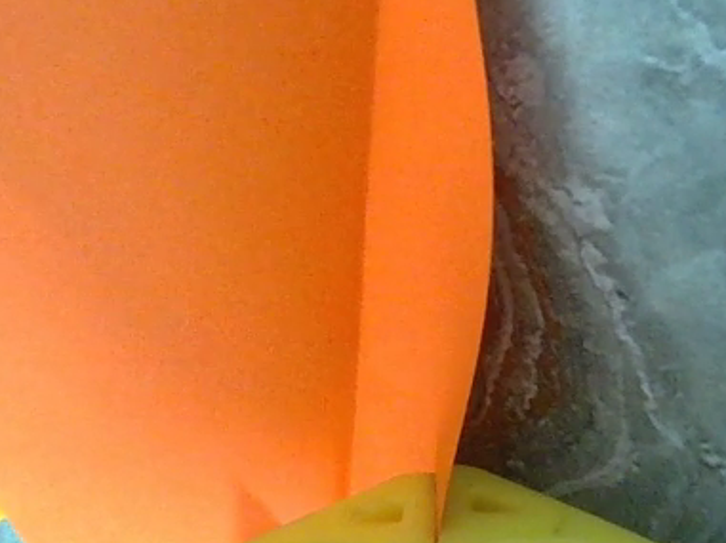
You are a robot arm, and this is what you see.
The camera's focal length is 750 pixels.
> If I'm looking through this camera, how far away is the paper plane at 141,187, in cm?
10.6 centimeters
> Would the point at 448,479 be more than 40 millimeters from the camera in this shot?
yes
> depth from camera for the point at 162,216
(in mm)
106 millimeters
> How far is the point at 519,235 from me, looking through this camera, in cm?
8.4 centimeters
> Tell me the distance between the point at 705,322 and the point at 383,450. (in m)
0.049 meters
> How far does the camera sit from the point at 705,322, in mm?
70 millimeters
